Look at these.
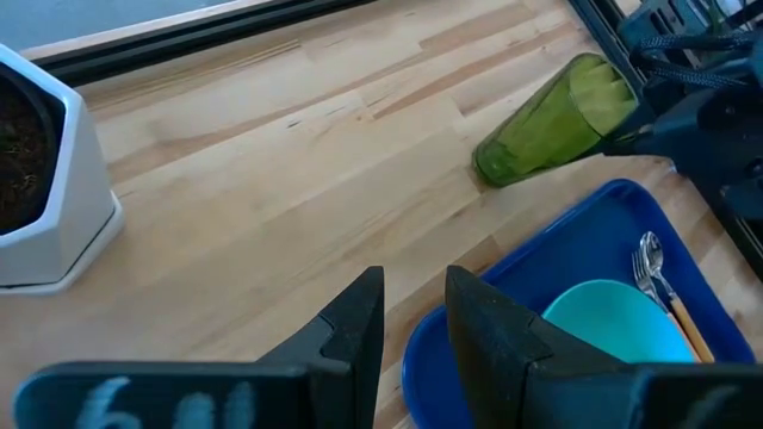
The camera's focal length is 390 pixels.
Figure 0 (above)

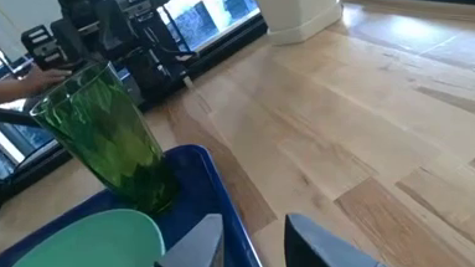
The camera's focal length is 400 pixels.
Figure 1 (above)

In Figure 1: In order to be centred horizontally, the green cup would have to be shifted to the right.
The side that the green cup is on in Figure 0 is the right.
